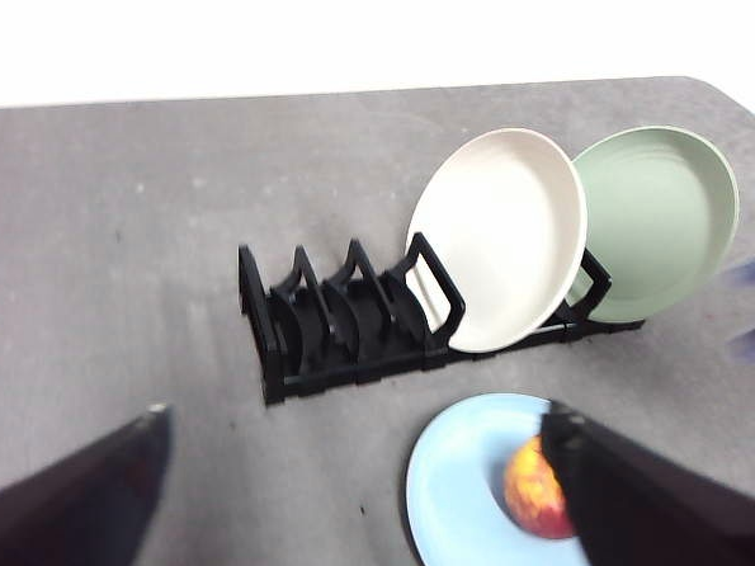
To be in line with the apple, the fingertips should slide 12.4 cm to the right.
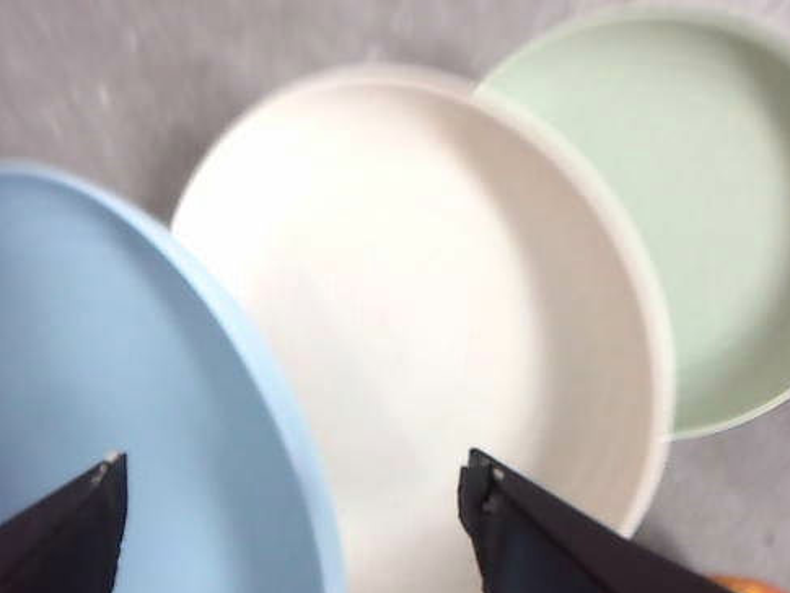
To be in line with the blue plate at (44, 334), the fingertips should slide 7.7 cm to the left.
